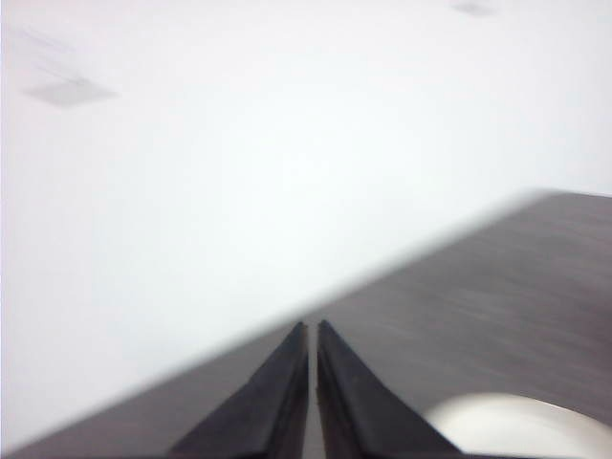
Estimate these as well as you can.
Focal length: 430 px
I want to know how far point (342, 308) is from the camera. Roughly is fine. Tell me briefly. -> It's 0.84 metres away.
how far apart point (348, 408) and the white plate near (516, 425)
Roughly is fine. Tell me briefly. -> roughly 0.51 metres
Can you tell how far point (348, 408) is from the camera? Roughly is fine. Tell me briefly. -> 0.08 metres from the camera.
Of the white plate near (516, 425) and point (557, 90), which lies nearer to the camera? Tell me briefly. -> The white plate near (516, 425) is closer.
Depth-wise, how much farther is point (386, 198) than the desk near (535, 288)? Roughly is fine. Tell me briefly. -> 0.15 metres.
